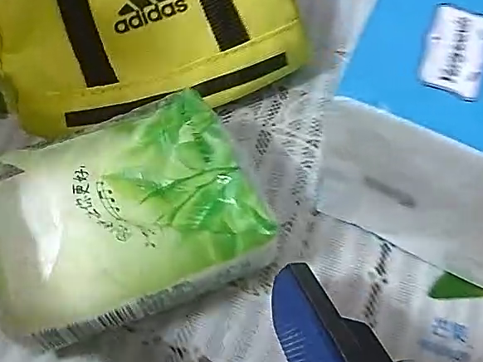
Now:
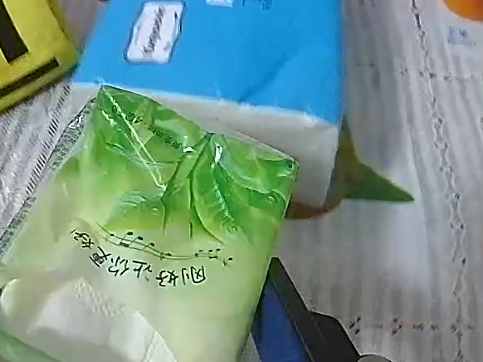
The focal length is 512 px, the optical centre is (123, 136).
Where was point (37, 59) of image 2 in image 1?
[261, 51]
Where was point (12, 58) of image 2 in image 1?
[225, 44]
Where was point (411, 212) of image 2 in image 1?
out of view
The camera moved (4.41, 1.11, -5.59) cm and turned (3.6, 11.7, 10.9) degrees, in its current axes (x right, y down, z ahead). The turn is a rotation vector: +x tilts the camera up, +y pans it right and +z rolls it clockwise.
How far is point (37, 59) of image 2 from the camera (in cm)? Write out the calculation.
Match in image 1: (261, 51)
Lens distortion: small
Corrected for the turn = (261, 51) rotated by (-3.6, -11.7, -10.9) degrees = (138, 72)
Disparity in x = 138 - 37 = 101 px
Pixels from centre = 138 - 123 = 15 px
Depth = (focal length × move right - pixels from centre × move ahead) / disparity = (512 × 4.41 - 15 × (-5.59)) / 101 = (2257.92 - (-83.85)) / 101 = 2341.77 / 101 = 23.2 cm
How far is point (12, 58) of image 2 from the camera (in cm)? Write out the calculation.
Match in image 1: (225, 44)
Lens distortion: small
Corrected for the turn = (225, 44) rotated by (-3.6, -11.7, -10.9) degrees = (104, 71)
Disparity in x = 104 - 12 = 92 px
Pixels from centre = 104 - 123 = -19 px
Depth = (focal length × move right - pixels from centre × move ahead) / disparity = (512 × 4.41 - (-19) × (-5.59)) / 92 = (2257.92 - 106.21) / 92 = 2151.71 / 92 = 23.4 cm
